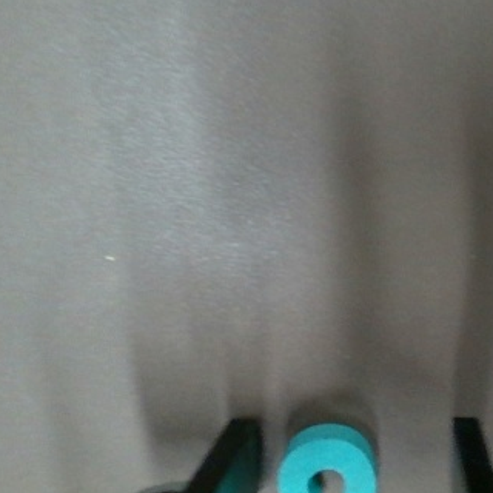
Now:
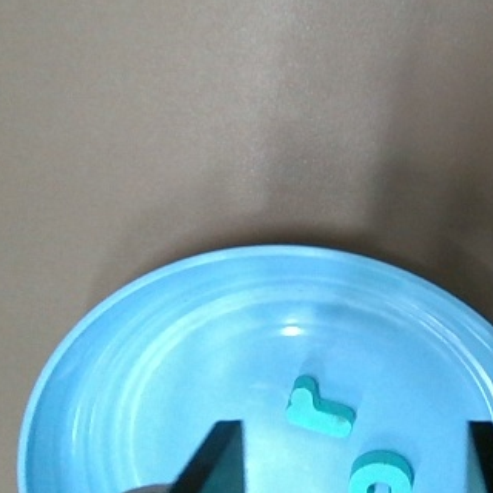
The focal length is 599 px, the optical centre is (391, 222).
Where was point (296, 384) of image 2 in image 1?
out of view
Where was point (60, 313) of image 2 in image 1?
out of view
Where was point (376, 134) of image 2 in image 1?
out of view
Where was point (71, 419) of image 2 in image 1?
out of view
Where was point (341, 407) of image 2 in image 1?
out of view
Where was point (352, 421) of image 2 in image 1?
out of view
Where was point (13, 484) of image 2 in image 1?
out of view
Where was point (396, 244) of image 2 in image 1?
out of view
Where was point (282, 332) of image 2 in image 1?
out of view
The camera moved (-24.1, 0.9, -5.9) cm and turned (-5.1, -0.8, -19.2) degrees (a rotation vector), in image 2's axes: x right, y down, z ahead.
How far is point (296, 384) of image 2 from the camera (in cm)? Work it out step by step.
Same point in image 1: out of view, so can't triangulate
Estimated depth ≈ 21.5 cm
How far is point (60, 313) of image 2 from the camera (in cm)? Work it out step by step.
Same point in image 1: out of view, so can't triangulate
Estimated depth ≈ 21.9 cm
